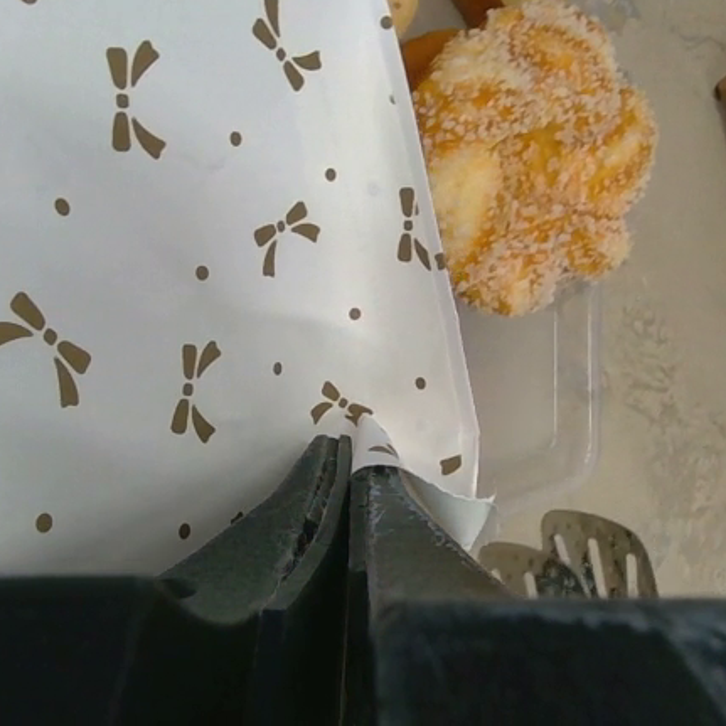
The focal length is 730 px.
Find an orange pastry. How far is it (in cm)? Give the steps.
Location: (534, 115)
Edges: (507, 7), (570, 279)
Span in pixels = √((570 − 507)² + (279 − 7)²) = 279 px
Real span ≈ 10.5 cm
Depth = focal length × real span ÷ span in pixels = 730 × 10.5 ÷ 279 = 27.5 cm
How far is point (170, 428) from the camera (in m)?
0.127
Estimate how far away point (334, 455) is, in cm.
13.1
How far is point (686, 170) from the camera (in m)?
0.458
